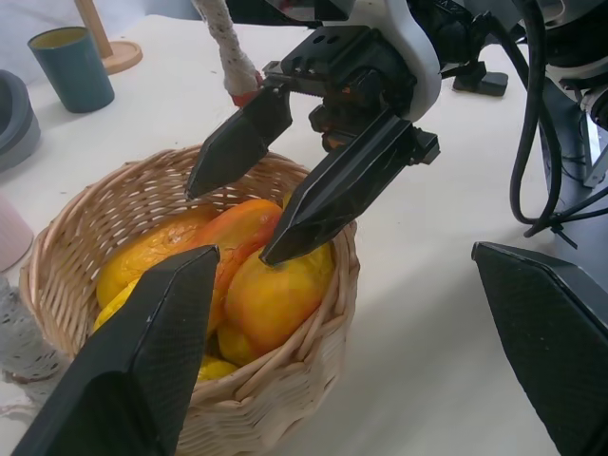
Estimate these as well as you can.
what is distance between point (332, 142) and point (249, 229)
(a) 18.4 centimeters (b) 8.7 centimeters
b

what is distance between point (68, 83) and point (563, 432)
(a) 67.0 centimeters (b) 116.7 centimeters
a

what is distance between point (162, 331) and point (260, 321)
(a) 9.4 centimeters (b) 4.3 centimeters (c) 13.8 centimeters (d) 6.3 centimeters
c

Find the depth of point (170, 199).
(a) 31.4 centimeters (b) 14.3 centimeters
a

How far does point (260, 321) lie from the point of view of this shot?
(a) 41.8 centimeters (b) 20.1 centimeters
b

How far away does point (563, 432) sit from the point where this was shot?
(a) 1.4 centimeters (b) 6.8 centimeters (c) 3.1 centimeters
b

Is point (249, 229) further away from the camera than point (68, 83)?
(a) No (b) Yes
a

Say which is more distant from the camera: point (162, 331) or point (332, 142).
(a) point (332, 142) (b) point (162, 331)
a

